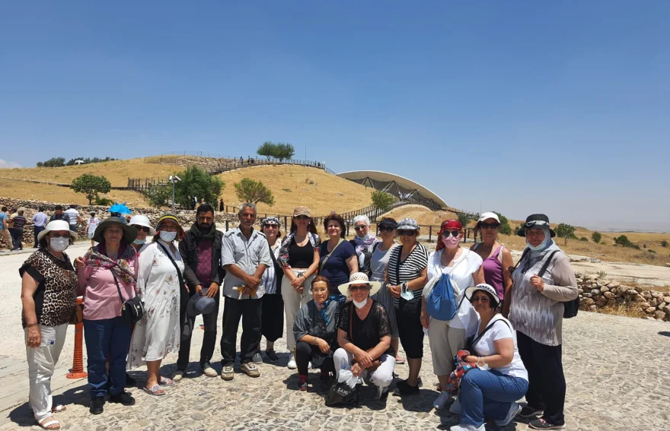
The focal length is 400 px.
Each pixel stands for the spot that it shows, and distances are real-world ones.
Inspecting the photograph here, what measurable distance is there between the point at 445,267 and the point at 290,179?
6735cm

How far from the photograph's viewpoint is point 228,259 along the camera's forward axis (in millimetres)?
4645

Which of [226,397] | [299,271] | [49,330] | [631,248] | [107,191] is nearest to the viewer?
[49,330]

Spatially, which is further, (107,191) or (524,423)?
(107,191)

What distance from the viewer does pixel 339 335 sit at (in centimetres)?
422

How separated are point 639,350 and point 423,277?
456 cm

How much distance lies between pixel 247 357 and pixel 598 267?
17056 mm

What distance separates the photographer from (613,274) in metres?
14.9

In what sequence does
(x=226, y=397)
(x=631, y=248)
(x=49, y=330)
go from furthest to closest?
(x=631, y=248) → (x=226, y=397) → (x=49, y=330)

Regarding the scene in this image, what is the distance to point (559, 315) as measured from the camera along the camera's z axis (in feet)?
11.9

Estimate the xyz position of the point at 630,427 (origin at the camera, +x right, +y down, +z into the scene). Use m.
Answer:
(2.72, 1.95, 3.70)

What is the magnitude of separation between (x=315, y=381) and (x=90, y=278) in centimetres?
265

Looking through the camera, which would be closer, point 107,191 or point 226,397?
point 226,397

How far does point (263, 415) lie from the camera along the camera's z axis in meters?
3.84

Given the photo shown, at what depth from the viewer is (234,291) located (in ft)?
15.5

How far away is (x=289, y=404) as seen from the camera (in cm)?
410

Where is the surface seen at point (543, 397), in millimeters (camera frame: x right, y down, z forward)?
(1943, 1699, 3742)

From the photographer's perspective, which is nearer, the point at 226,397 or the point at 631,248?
the point at 226,397

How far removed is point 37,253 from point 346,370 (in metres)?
3.02

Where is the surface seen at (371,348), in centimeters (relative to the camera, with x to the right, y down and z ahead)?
(38, 138, 417)

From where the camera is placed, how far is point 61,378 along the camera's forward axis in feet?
15.1

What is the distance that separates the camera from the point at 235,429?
3.58 meters

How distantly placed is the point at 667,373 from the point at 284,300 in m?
5.03
